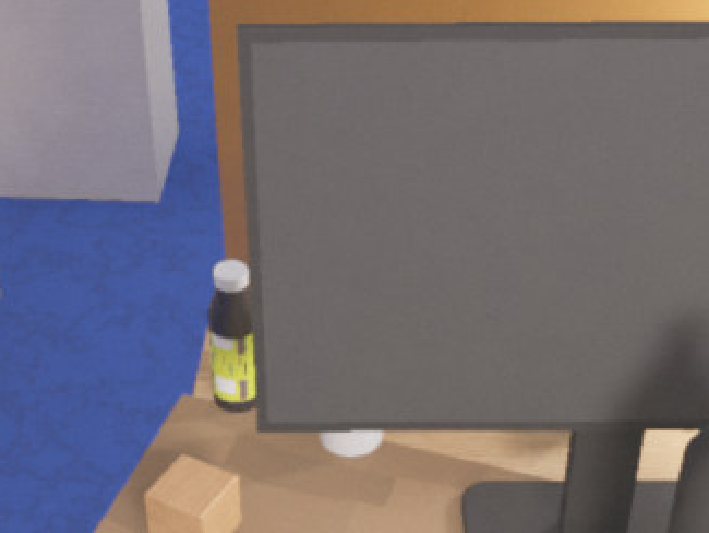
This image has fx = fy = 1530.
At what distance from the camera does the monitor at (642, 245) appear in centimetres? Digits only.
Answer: 110.7
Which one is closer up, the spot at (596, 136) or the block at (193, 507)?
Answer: spot at (596, 136)
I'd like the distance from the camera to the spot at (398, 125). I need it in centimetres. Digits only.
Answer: 104.6
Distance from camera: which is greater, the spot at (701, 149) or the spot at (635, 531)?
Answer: spot at (635, 531)
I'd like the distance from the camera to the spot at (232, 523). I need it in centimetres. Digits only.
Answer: 131.9
